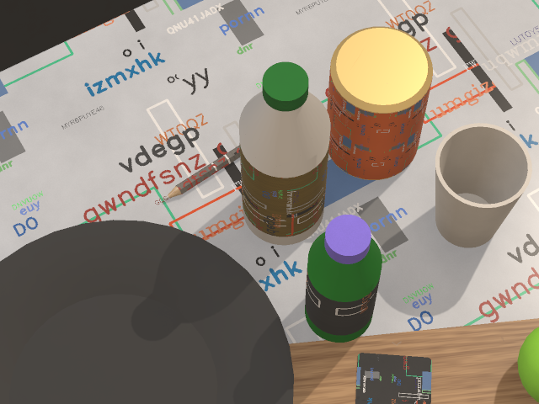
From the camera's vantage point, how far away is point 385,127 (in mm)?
916

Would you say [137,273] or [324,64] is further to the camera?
[324,64]

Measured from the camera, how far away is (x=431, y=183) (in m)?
0.992

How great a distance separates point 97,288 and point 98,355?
0.173ft

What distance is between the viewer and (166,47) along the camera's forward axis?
105.0cm

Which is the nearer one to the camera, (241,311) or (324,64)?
(241,311)

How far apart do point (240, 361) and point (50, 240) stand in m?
0.171

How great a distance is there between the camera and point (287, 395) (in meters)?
0.896

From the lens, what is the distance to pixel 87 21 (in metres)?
1.212

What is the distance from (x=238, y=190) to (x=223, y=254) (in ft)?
0.218

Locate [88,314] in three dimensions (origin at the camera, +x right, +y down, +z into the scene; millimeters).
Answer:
(-134, 83, 938)

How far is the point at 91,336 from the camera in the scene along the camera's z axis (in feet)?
3.053

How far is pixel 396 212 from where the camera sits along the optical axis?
0.981 meters

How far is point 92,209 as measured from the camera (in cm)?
98.3

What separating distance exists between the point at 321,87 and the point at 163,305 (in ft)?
0.744

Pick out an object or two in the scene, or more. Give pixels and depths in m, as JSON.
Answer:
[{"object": "bottle", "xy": [342, 279], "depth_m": 0.843}]

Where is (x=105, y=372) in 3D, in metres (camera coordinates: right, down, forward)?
(-0.118, 0.123, 0.918)

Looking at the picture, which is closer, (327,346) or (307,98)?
(307,98)
